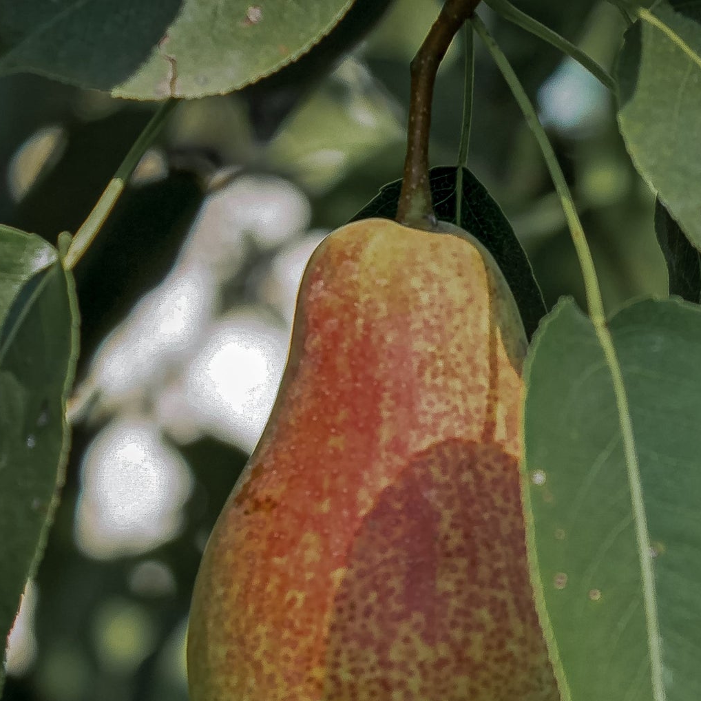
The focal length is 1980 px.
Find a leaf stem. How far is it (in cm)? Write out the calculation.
Position in the image: (553, 173)
Edges: (479, 18), (604, 328)
Size in the image = √((604 − 479)² + (328 − 18)²) = 334 px
Actual size ≈ 5.1 cm
Distance from the camera = focal length × actual size ÷ size in the image = 1980 × 5.1 ÷ 334 = 30.2 cm
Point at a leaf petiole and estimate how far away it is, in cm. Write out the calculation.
Position in the image: (116, 187)
Edges: (64, 268), (171, 98)
Size in the image = √((171 − 64)² + (268 − 98)²) = 201 px
Actual size ≈ 3.2 cm
Distance from the camera = focal length × actual size ÷ size in the image = 1980 × 3.2 ÷ 201 = 31.5 cm
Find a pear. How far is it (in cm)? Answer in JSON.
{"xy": [391, 602], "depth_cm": 28.6}
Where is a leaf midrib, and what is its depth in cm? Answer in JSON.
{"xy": [646, 609], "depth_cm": 25.4}
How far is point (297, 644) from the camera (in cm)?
29.0
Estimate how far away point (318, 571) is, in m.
0.291
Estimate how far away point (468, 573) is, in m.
0.290
